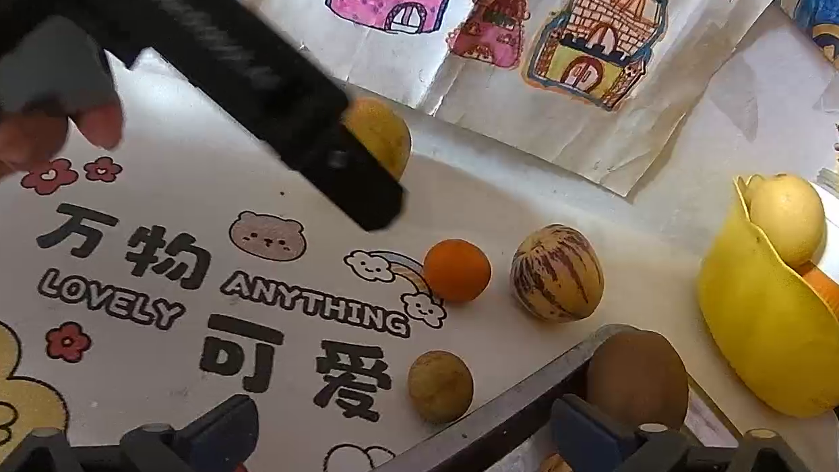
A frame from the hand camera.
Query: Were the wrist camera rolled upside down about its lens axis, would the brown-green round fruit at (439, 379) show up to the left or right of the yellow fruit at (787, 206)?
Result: right
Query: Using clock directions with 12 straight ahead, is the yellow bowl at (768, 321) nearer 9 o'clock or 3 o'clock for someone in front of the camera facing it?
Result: 9 o'clock
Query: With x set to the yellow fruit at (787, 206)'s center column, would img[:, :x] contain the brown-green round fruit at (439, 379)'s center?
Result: yes
